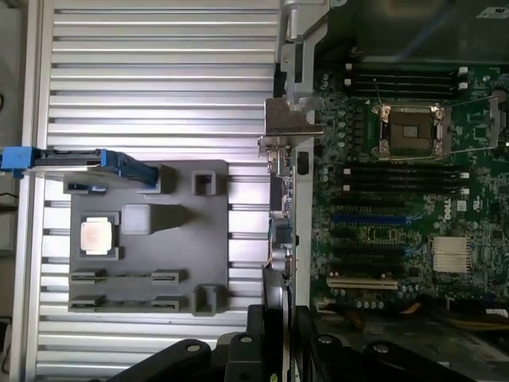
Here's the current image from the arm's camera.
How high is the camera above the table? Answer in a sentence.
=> It's 43.0 cm up.
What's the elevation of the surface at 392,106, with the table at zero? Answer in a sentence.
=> Its height is 2.2 cm.
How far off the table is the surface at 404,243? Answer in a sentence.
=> Its height is 1.9 cm.
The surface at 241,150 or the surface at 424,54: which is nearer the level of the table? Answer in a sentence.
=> The surface at 241,150 is lower.
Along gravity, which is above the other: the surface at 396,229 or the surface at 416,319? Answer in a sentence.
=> The surface at 416,319 is higher.
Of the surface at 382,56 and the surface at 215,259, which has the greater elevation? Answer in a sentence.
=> The surface at 382,56 is higher.
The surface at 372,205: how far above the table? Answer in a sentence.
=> It's 1.9 cm up.
